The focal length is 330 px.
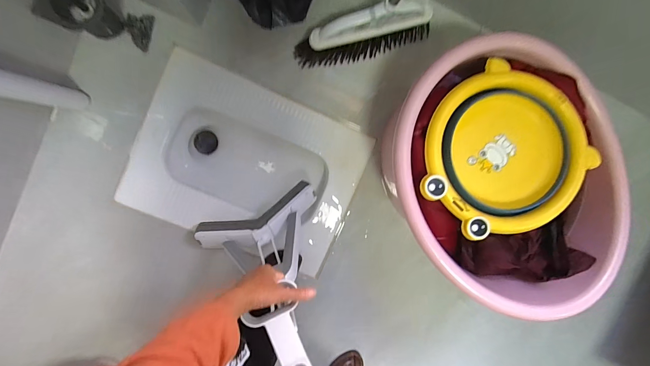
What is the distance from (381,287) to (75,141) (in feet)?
3.15

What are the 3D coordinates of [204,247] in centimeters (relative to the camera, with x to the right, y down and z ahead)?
(-32.3, 17.1, 87.2)

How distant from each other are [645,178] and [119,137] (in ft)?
5.31

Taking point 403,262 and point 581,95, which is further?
point 403,262

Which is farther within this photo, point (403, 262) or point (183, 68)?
point (403, 262)

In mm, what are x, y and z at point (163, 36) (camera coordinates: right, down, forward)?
(-418, -380, 845)

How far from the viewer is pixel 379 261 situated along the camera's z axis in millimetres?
994

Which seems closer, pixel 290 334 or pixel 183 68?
pixel 290 334

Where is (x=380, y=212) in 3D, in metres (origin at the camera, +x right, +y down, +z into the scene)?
(0.166, 0.087, 0.975)

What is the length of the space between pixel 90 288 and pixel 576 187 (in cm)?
124.6

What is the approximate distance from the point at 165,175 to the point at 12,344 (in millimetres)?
657

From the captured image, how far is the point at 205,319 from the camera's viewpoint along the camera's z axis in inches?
14.10

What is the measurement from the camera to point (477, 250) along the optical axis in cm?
64.8

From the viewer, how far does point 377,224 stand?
0.98 meters

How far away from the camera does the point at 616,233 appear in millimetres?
639

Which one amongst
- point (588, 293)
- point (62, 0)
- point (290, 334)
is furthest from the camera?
point (62, 0)

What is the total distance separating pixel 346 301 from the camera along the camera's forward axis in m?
0.98

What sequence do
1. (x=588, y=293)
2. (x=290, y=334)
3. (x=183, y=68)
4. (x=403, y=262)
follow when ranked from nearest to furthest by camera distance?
(x=290, y=334) < (x=588, y=293) < (x=183, y=68) < (x=403, y=262)

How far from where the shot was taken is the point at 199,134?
110.2 cm

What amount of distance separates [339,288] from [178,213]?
1.694 feet

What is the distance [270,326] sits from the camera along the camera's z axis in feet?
1.65

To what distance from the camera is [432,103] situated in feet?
2.05

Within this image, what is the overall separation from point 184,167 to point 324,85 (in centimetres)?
49.7
